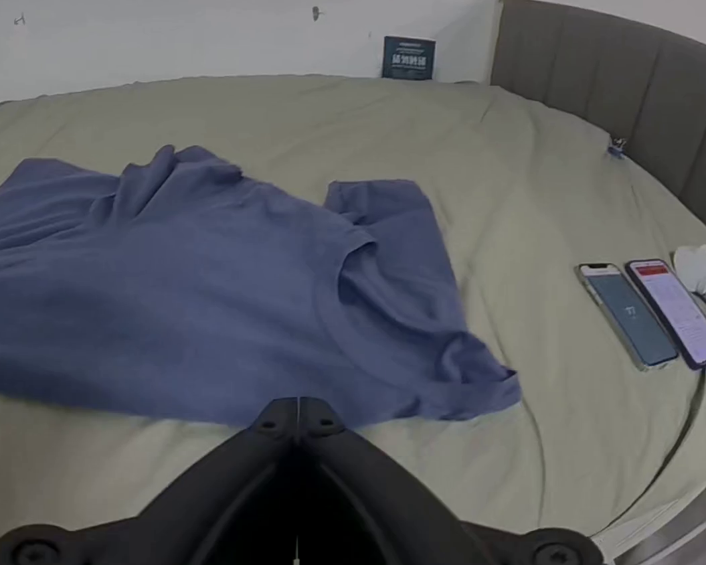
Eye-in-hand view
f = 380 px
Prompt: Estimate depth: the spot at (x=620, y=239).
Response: approx. 17.2 inches

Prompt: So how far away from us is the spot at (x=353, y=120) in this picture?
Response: approx. 25.1 inches

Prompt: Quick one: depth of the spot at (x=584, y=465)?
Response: approx. 8.8 inches

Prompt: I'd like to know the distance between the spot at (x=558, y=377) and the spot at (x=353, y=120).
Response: approx. 21.2 inches

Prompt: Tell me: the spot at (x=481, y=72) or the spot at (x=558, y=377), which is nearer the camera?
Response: the spot at (x=558, y=377)

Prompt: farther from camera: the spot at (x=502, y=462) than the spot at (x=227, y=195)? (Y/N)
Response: N

